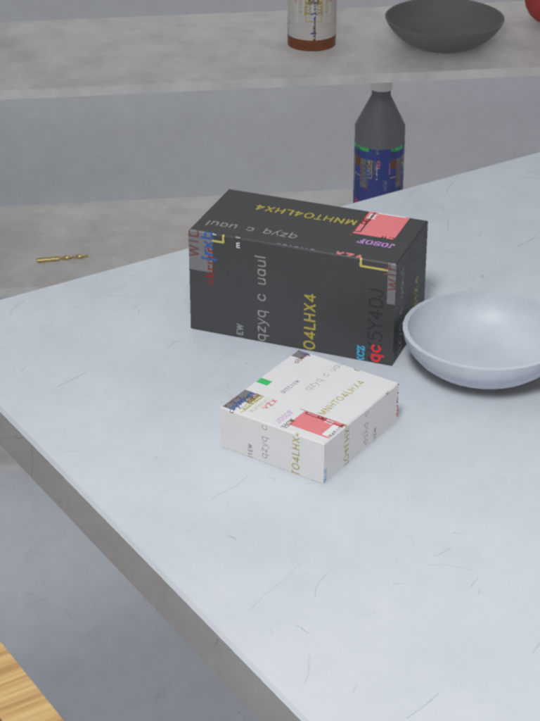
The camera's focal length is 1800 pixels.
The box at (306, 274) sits 1.127m from the camera.
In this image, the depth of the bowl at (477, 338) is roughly 1.158m.
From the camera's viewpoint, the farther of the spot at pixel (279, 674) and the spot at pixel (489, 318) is the spot at pixel (489, 318).
